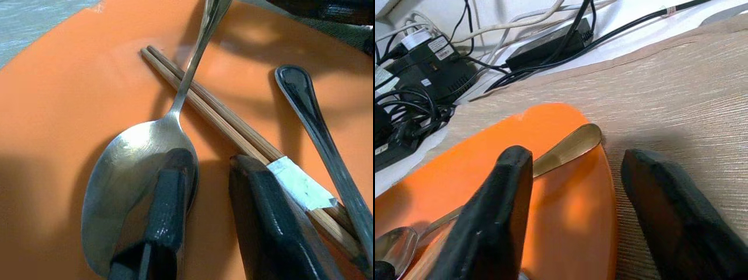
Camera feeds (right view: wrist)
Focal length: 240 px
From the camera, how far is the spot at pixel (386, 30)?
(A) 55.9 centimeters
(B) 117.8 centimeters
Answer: (A)
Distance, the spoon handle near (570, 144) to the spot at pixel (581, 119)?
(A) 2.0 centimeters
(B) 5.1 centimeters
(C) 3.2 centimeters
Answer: (C)
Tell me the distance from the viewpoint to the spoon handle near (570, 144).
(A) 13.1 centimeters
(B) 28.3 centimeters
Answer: (A)
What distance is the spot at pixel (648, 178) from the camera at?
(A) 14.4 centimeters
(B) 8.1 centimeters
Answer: (B)
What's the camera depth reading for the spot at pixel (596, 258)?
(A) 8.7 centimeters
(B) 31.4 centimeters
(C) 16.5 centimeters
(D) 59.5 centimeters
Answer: (A)
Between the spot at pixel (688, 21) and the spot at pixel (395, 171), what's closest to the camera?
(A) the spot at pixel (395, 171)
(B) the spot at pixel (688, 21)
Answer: (B)
